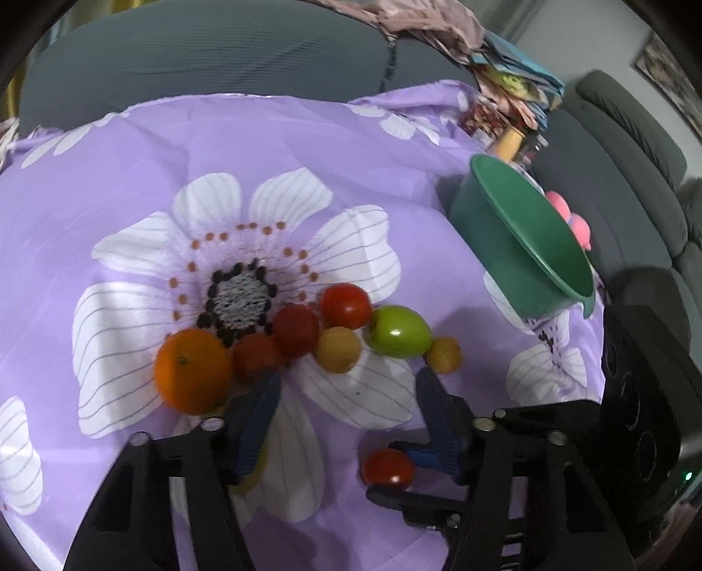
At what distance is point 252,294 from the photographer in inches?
6.14

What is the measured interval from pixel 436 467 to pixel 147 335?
177 mm

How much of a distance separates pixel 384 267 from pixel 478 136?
541 mm

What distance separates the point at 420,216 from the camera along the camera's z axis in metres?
0.22

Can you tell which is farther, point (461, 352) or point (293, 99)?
point (293, 99)

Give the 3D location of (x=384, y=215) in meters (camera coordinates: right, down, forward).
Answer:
(0.027, -0.066, 0.203)

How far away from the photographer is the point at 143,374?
0.10 m

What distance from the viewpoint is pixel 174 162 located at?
0.18 m

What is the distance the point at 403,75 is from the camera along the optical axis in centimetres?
41.8

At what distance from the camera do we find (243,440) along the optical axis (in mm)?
70

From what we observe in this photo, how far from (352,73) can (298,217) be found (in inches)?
17.53

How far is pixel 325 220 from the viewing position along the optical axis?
7.09 inches

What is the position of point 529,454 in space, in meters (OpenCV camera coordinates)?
(0.052, 0.045, 0.056)

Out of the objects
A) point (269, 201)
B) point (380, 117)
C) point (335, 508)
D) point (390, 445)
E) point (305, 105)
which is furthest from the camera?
point (380, 117)

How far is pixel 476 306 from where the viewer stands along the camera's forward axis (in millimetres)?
198

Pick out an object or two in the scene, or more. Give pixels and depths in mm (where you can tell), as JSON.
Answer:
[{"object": "green tomato", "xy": [398, 332], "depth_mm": 157}, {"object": "green bowl", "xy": [527, 246], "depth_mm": 173}, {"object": "orange", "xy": [193, 371], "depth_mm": 103}, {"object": "tan fruit", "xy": [339, 350], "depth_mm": 145}, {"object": "yellow-green fruit", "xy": [252, 477]}]

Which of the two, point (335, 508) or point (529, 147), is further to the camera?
point (529, 147)

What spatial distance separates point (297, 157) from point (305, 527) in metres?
0.30
